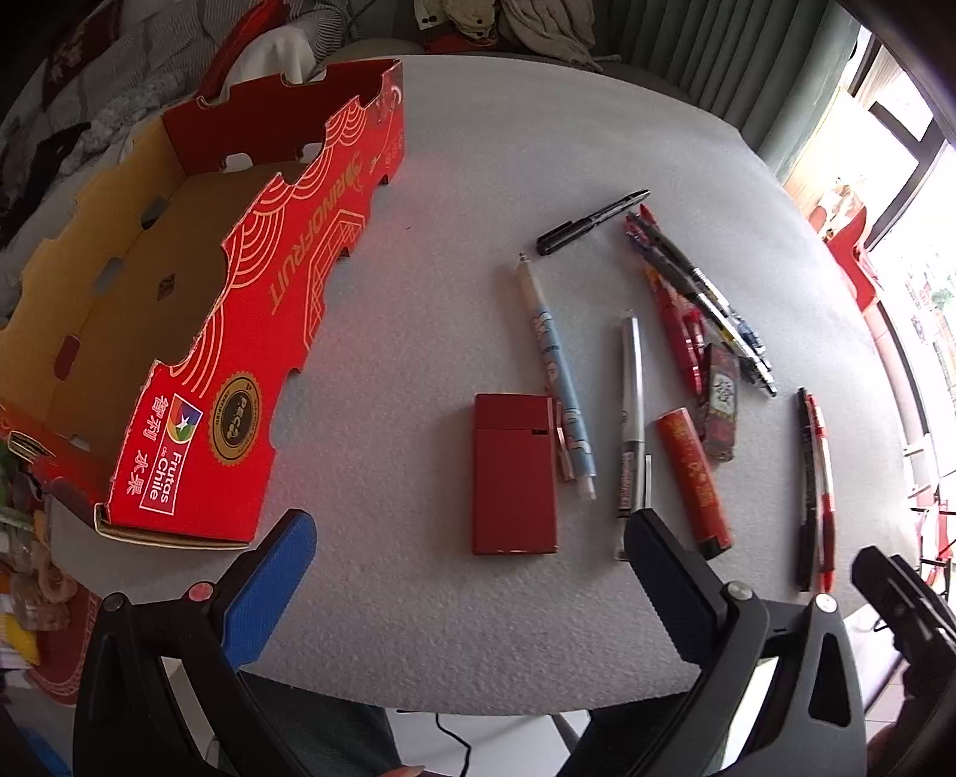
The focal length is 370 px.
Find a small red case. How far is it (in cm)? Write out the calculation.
Position in the image: (512, 497)
Opposite edges: (514, 394), (514, 553)
Size in the image = 553 − 394 = 159 px
Actual size ≈ 6.7 cm
Depth = focal length × actual size / size in the image = 370 × 6.7 / 159 = 15.6 cm
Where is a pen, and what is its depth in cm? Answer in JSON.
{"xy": [559, 373], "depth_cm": 16.9}
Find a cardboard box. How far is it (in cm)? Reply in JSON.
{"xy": [171, 357], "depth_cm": 16.7}
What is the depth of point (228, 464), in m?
0.11
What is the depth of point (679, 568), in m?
0.07
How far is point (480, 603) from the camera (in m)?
0.14
